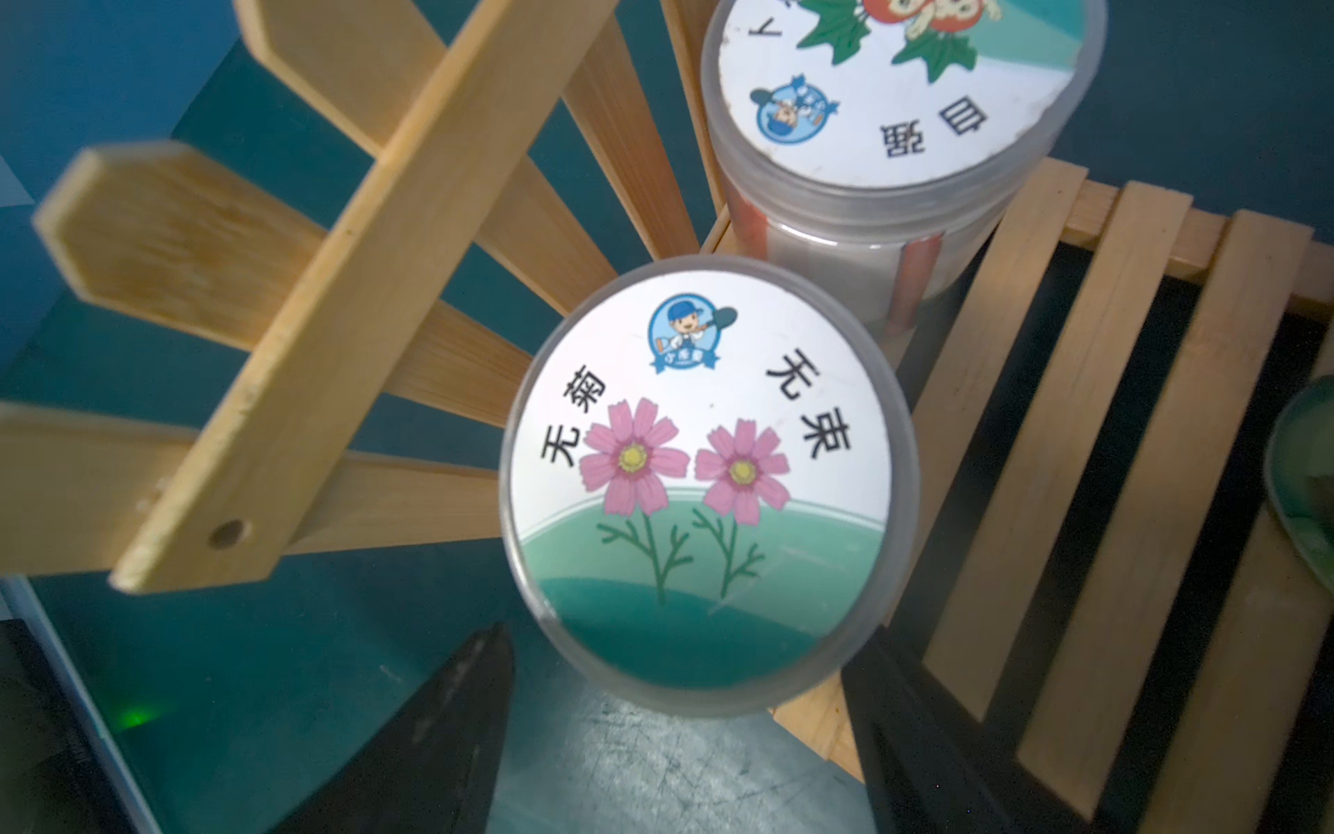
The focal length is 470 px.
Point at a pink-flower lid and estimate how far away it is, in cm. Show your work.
Location: (704, 477)
Edge pixels: (502, 479), (916, 491)
Size in the image = sqrt((916 - 502)^2 + (491 - 479)^2) = 414 px
Real size ≈ 8.0 cm
Distance from the camera = focal length * real size / size in the image = 470 * 8.0 / 414 = 9.1 cm
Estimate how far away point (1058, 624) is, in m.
0.152
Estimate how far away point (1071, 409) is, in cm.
15.4
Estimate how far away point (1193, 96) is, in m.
0.185
